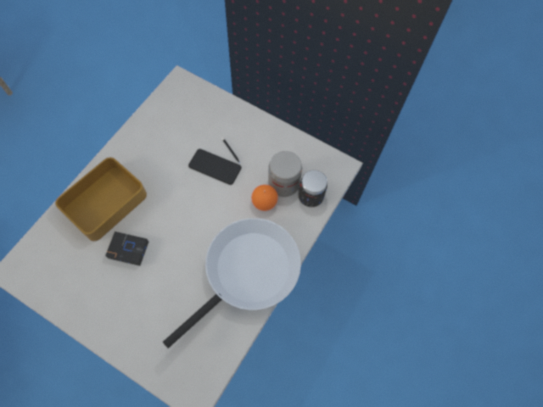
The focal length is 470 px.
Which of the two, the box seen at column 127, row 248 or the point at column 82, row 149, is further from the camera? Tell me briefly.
It's the point at column 82, row 149.
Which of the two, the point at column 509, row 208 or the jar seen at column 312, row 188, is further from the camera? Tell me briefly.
It's the point at column 509, row 208.
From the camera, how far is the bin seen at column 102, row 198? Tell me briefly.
Its depth is about 1.29 m.
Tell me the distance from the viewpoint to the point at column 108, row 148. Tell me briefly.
It's about 1.36 m away.
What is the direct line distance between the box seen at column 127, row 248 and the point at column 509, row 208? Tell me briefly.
That's roughly 1.84 m.
